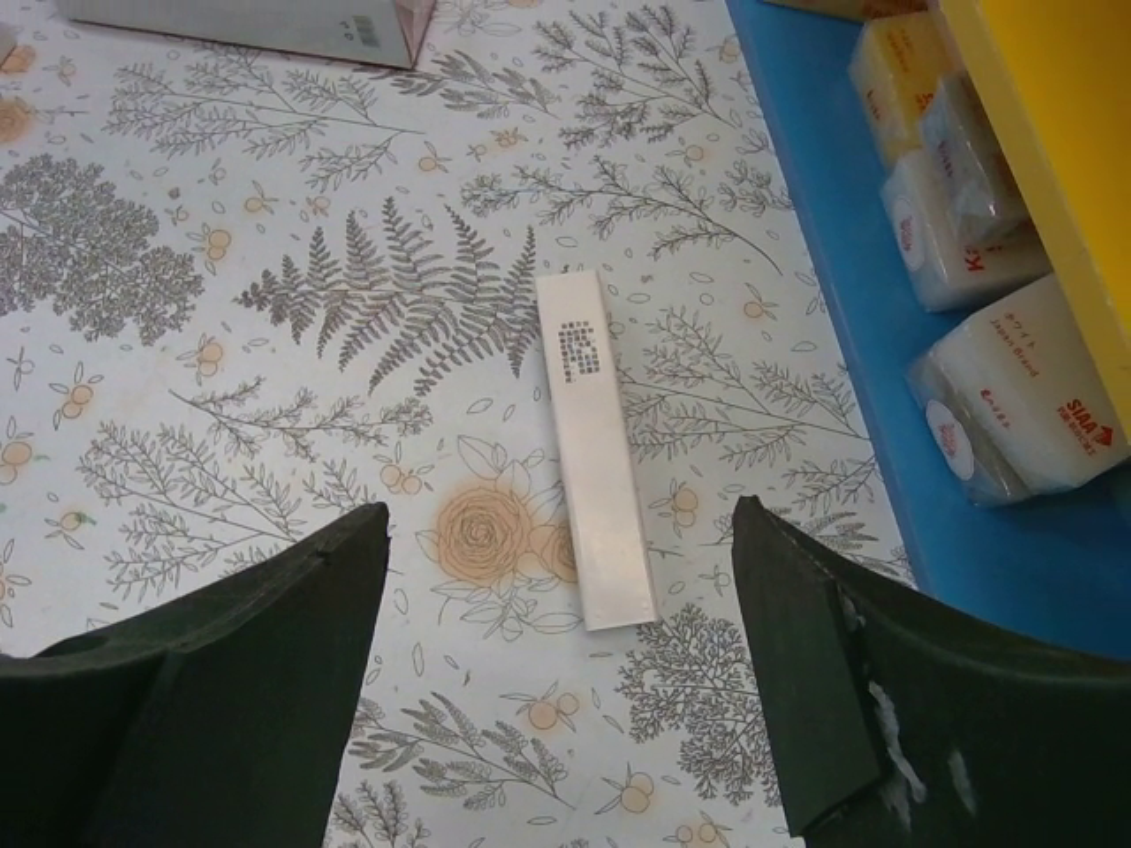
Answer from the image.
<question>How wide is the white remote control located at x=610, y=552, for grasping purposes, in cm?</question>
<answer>2.7cm</answer>
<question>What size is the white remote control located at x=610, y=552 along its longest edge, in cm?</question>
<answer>14.8cm</answer>
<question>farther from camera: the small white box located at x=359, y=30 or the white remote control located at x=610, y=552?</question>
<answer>the small white box</answer>
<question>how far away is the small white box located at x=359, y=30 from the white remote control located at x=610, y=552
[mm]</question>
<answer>282mm</answer>
